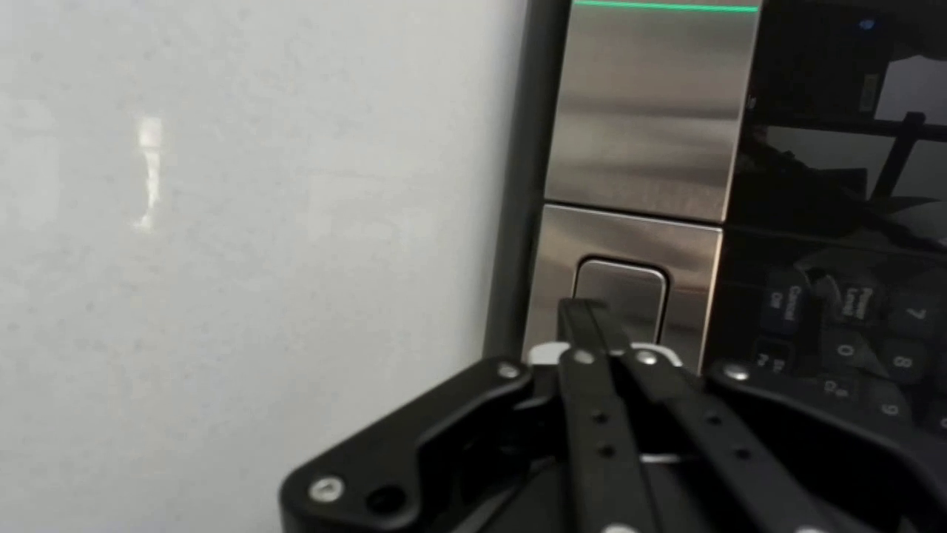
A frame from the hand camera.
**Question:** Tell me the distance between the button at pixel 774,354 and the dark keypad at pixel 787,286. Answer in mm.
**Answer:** 23 millimeters

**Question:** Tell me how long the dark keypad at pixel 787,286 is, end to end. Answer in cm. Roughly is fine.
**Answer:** 2 centimeters

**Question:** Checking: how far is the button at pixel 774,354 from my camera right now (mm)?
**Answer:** 177 millimeters

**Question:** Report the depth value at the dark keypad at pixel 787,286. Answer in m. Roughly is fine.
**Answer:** 0.17 meters

